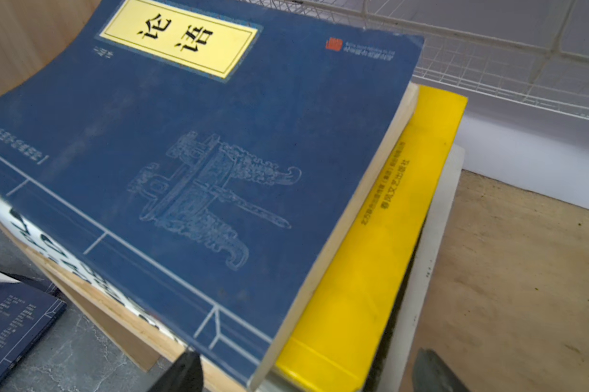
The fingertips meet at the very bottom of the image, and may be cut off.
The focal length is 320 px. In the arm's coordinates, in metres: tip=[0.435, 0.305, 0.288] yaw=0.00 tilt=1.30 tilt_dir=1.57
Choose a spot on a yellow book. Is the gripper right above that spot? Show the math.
Yellow book: at (379, 267)
Where the gripper would land: (302, 370)
Offset right in the picture ≈ 0.026 m
Offset up in the picture ≈ 0.029 m
Picture right, in the arm's axes = (cos(yaw), sin(yaw)) = (cos(0.00), sin(0.00)) = (1.000, 0.000)
Picture up, in the arm's axes = (-sin(yaw), cos(yaw)) = (0.000, 1.000)
Move = offset right * picture right + offset up * picture up = 0.026 * (1.000, 0.000) + 0.029 * (0.000, 1.000) = (0.026, 0.029) m
New position = tip + move = (0.435, 0.305) + (0.026, 0.029) = (0.461, 0.334) m
Length of the move = sqrt(0.026^2 + 0.029^2) = 0.039 m
Lined up (within 0.02 m)? 0.039 >= 0.02, so no
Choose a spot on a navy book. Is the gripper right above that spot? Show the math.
Navy book: at (191, 159)
Where the gripper would land: (302, 370)
Offset right in the picture ≈ -0.046 m
Offset up in the picture ≈ 0.071 m
Picture right, in the arm's axes = (cos(yaw), sin(yaw)) = (cos(0.00), sin(0.00)) = (1.000, 0.000)
Picture up, in the arm's axes = (-sin(yaw), cos(yaw)) = (0.000, 1.000)
Move = offset right * picture right + offset up * picture up = -0.046 * (1.000, 0.000) + 0.071 * (0.000, 1.000) = (-0.046, 0.071) m
New position = tip + move = (0.435, 0.305) + (-0.046, 0.071) = (0.389, 0.376) m
Length of the move = sqrt((-0.046)^2 + 0.071^2) = 0.085 m
Lined up (within 0.02 m)? 0.085 >= 0.02, so no
